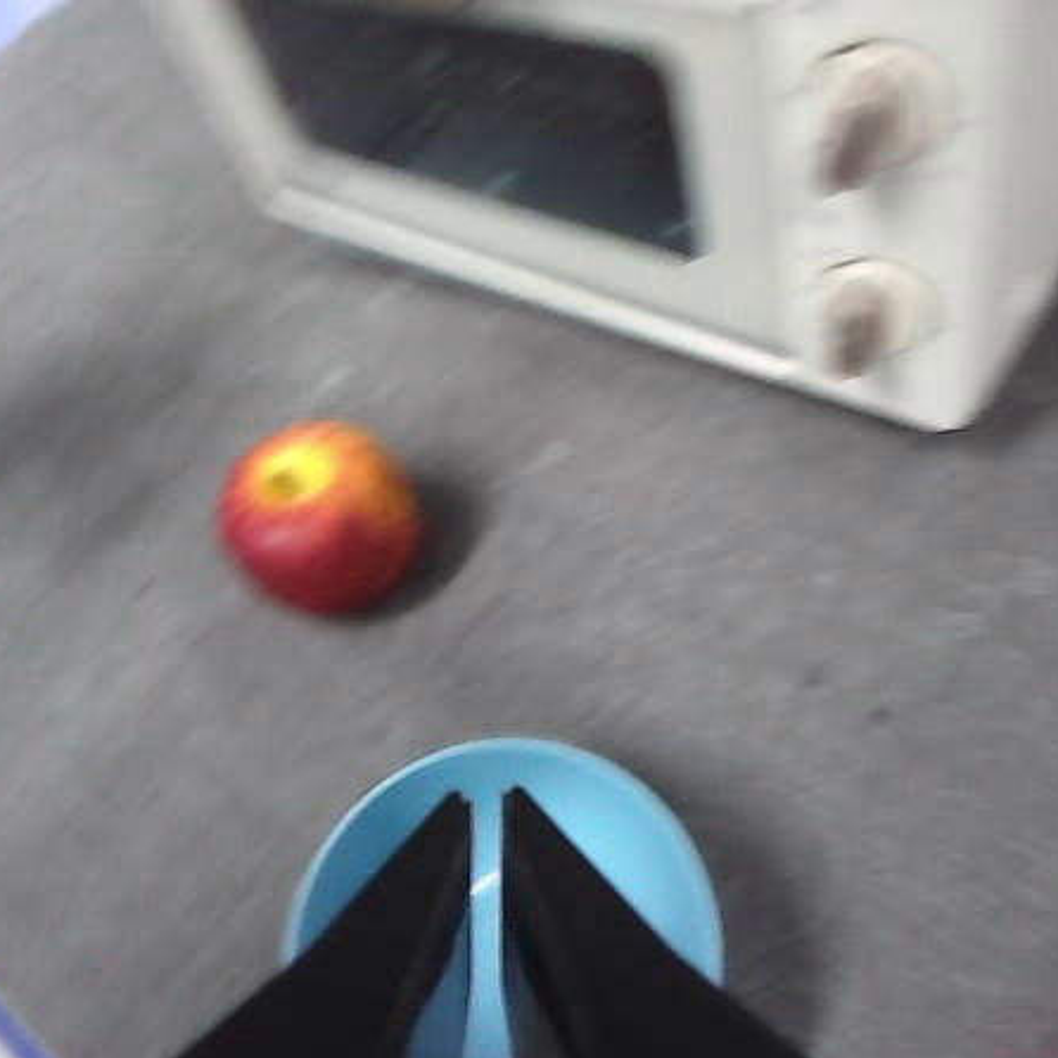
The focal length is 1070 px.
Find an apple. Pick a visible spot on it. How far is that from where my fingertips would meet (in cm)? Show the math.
Where the fingertips would meet: at (489, 823), depth ≈ 12.3 cm
Apple: at (323, 513), depth ≈ 39.0 cm
Ahead = object depth − fingertip depth = 39.0 − 12.3 = 26.7 cm
Right of the fingertips ≈ -5.9 cm
Down from the fingertips ≈ -4.9 cm
Distance = √(ahead² + right² + down²) = √(26.7² + (-5.9)² + (-4.9)²) = 27.8 cm
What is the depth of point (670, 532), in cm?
41.7
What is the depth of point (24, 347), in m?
0.580
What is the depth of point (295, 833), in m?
0.384
